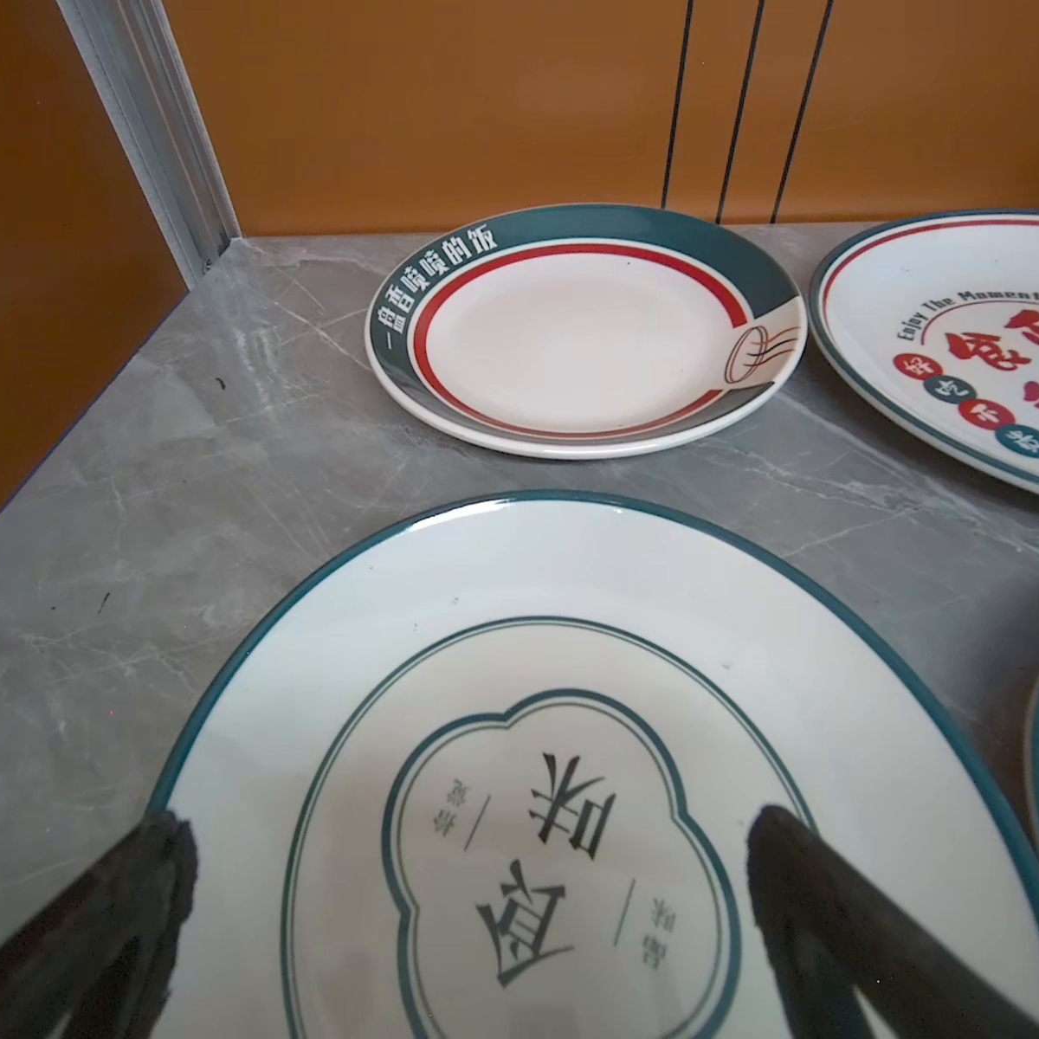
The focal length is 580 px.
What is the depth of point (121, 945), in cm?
7.4
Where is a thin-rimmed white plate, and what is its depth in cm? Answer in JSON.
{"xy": [486, 751], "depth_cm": 17.0}
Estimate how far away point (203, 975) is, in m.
0.14
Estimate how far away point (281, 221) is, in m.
0.45
